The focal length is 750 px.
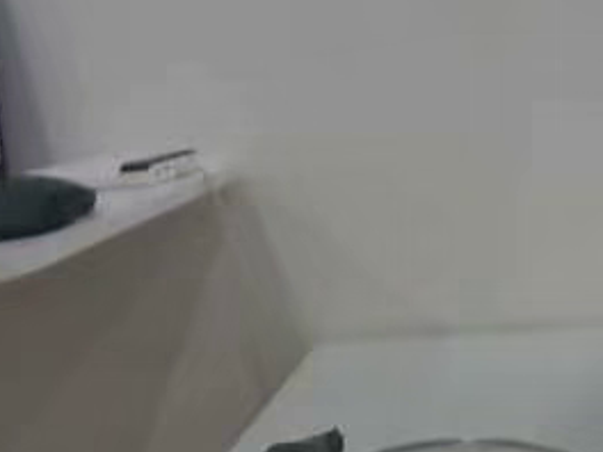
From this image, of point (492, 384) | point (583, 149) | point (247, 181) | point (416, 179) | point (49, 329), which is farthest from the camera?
point (49, 329)

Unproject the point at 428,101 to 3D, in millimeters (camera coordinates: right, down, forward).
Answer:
(127, -124, 749)

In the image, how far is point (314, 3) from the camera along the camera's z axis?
768 millimetres

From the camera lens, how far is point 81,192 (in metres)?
0.657

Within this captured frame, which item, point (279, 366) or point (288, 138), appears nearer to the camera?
point (288, 138)

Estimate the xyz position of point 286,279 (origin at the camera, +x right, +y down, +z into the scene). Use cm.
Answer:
(-1.3, 6.0, 85.6)

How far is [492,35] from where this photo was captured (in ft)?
2.331

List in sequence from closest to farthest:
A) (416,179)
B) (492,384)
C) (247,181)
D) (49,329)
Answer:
(492,384) → (416,179) → (247,181) → (49,329)

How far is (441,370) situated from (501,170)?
210 millimetres

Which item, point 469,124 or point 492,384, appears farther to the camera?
point 469,124

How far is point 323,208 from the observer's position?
32.25 inches

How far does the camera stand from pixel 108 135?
34.85 inches

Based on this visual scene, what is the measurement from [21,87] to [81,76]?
0.075 m

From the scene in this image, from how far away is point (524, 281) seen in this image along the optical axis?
75.9 centimetres

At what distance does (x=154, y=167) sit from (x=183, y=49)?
136 millimetres

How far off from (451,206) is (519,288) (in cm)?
11.3

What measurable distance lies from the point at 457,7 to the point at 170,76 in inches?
12.35

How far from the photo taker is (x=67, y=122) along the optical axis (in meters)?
0.899

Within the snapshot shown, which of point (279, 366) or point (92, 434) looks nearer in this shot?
point (279, 366)

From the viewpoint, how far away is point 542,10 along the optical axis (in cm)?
68.8

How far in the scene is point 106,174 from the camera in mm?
797

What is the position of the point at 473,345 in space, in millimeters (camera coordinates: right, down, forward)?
(171, 119, 727)

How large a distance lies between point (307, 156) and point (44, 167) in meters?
0.309
